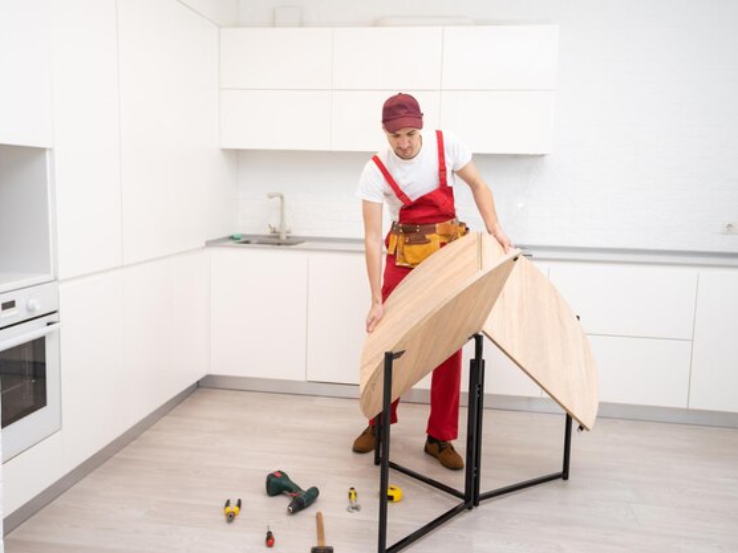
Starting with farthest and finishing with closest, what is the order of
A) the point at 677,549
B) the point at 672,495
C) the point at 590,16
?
the point at 590,16
the point at 672,495
the point at 677,549

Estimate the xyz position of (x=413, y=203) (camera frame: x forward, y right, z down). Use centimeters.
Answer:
(303, 19, -32)

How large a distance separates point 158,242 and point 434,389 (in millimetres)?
1566

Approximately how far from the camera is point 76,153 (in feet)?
8.93

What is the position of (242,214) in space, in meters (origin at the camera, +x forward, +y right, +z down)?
(4.73, -0.87, -0.43)

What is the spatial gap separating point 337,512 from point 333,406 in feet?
4.35

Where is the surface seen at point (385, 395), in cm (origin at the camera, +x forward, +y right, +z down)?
(219, 5, 38)

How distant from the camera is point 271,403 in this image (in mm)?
4047

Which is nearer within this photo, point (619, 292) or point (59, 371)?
point (59, 371)

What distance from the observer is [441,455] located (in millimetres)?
3218

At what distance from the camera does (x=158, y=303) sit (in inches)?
139

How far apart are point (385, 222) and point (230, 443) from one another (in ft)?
5.97

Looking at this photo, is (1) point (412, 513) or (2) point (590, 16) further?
(2) point (590, 16)

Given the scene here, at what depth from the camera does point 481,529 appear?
8.58ft

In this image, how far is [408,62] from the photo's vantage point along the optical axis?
13.4 ft

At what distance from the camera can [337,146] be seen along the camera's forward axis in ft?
13.9

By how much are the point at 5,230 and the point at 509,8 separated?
319 centimetres

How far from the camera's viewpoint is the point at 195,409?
3.90 metres

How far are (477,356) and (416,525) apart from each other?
0.68 m

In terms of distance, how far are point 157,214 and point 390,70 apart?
1626 mm

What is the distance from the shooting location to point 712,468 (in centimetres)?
327

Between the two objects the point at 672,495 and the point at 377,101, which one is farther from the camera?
the point at 377,101

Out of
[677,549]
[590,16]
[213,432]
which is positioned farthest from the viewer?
[590,16]
